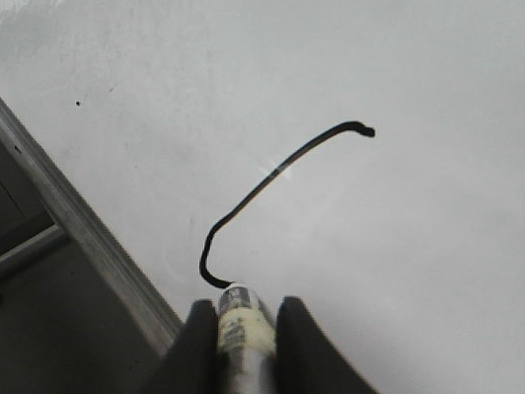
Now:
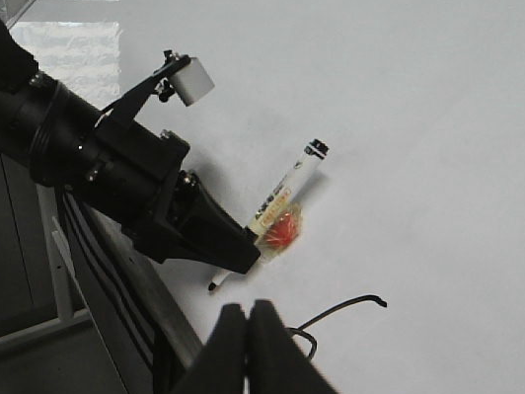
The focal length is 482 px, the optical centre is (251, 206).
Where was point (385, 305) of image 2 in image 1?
[372, 134]
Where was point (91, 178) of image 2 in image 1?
moved
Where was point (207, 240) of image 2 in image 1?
moved
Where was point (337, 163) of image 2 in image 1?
out of view
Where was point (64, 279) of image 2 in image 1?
hidden
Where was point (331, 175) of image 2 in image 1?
out of view
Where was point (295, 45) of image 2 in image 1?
out of view
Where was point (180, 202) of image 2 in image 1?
moved
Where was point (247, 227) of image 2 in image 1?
moved
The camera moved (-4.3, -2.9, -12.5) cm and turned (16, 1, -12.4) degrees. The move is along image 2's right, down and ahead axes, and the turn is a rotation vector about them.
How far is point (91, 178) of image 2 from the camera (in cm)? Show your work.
Same point in image 1: it moved, so can't triangulate
Depth: about 30.3 cm
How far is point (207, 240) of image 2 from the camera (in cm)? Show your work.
Same point in image 1: it moved, so can't triangulate
Depth: about 32.9 cm
